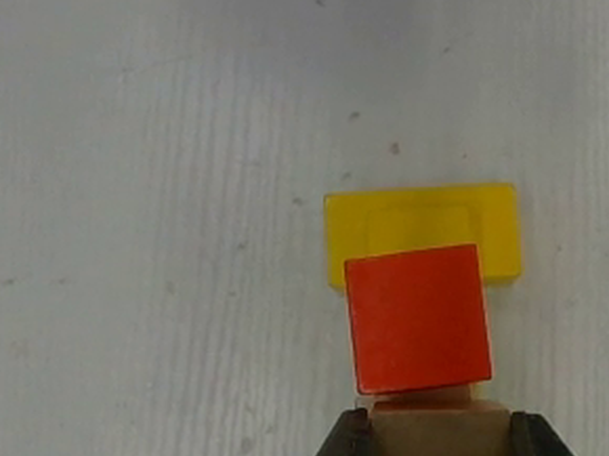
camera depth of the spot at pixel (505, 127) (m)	0.234
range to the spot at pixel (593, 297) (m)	0.221
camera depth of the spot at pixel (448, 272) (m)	0.148
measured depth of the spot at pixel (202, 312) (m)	0.239
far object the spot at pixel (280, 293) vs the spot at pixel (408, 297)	spot at pixel (280, 293)
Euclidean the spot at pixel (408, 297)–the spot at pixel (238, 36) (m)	0.127
